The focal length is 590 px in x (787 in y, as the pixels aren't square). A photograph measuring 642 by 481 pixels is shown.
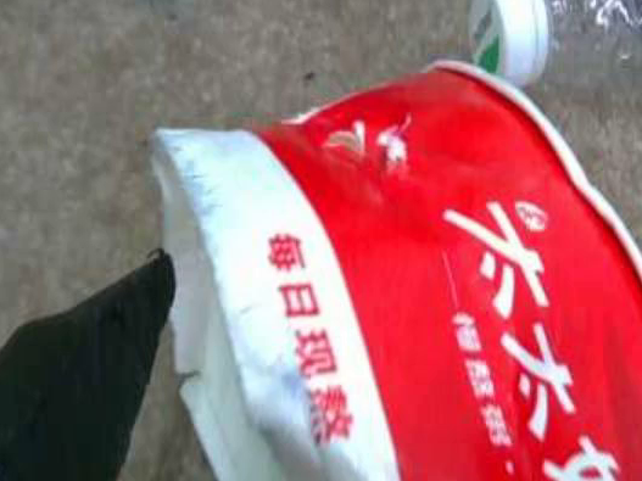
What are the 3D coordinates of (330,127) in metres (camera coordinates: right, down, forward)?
(0.003, -0.021, 0.152)

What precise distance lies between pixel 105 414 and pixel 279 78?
0.176 metres

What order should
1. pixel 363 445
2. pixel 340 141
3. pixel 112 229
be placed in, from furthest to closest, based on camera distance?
pixel 112 229 > pixel 340 141 > pixel 363 445

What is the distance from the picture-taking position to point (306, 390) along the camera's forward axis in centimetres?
10.1

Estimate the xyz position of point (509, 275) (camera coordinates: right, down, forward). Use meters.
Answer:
(0.040, 0.005, 0.122)

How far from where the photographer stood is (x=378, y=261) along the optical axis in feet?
0.379

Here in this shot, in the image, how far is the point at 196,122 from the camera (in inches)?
9.49

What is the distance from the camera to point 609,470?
108mm

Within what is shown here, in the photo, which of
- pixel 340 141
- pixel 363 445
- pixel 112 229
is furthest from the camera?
pixel 112 229

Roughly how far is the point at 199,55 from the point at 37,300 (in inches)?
4.20

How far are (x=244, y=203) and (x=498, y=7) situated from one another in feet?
0.444

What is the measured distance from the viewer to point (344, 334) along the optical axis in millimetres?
107

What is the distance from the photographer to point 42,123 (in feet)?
0.807

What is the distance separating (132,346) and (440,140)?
0.084 m

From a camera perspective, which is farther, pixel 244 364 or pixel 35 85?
pixel 35 85

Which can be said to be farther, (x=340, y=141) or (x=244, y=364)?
(x=340, y=141)

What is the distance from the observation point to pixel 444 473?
0.100 m

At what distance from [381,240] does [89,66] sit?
0.190 meters

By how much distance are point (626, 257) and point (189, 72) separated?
7.28 inches

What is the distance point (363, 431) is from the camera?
99 millimetres

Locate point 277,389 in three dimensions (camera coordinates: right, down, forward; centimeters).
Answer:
(-0.7, 1.9, 10.1)

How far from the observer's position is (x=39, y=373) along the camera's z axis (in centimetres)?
8.3
